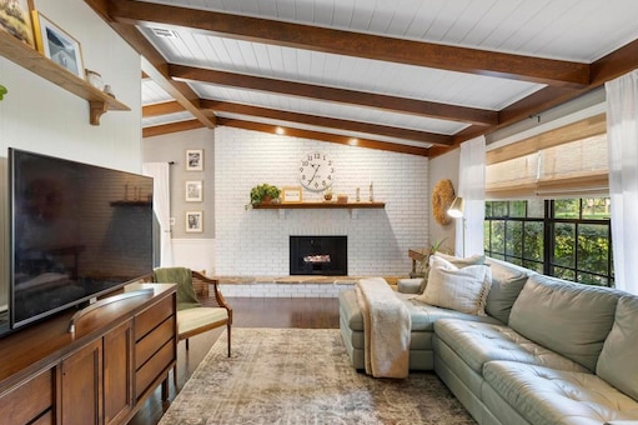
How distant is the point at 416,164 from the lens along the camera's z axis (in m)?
6.28

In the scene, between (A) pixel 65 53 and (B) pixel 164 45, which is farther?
(B) pixel 164 45

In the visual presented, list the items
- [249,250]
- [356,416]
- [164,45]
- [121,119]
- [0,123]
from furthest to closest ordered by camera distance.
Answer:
1. [249,250]
2. [164,45]
3. [121,119]
4. [356,416]
5. [0,123]

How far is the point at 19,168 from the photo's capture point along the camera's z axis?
138 cm

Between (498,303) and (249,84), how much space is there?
3.21 meters

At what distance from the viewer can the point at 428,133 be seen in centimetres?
542

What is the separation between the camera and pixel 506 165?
13.8ft

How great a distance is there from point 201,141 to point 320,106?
2.52 meters

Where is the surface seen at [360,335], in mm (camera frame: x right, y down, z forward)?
(329, 1016, 3023)

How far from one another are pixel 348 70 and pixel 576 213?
2310mm

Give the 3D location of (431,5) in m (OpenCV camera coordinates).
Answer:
(0.67, -1.25, 2.34)

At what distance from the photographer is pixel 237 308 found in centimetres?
510

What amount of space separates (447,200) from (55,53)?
15.6 ft

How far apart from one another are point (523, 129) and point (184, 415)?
12.9 ft

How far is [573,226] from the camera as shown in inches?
129

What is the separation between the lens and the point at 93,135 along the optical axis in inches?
96.1

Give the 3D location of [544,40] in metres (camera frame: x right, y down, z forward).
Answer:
(1.48, -1.13, 2.60)

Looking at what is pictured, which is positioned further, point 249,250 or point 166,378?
point 249,250

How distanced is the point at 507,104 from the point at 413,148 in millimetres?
2311

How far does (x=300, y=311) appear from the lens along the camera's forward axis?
4.97 meters

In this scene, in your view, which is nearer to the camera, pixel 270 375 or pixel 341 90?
pixel 270 375

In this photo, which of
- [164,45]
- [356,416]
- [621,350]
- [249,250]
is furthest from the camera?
[249,250]

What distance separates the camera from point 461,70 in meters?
2.82
